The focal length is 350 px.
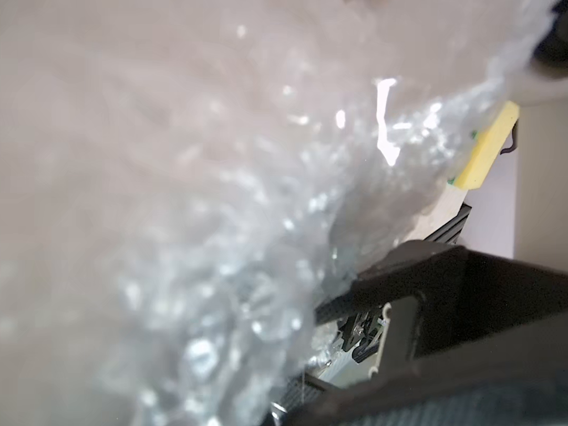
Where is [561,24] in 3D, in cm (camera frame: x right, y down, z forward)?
(6.0, -3.9, 8.8)

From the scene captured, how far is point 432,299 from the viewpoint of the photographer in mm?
113

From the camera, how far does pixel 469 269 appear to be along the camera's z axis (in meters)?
0.117

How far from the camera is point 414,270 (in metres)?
0.106

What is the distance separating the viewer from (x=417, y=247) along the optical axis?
118 millimetres

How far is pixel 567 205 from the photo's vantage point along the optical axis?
0.346ft

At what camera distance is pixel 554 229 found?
0.362 ft

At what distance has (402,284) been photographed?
104 millimetres

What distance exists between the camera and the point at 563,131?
0.329 feet

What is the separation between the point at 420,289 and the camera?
0.109 m
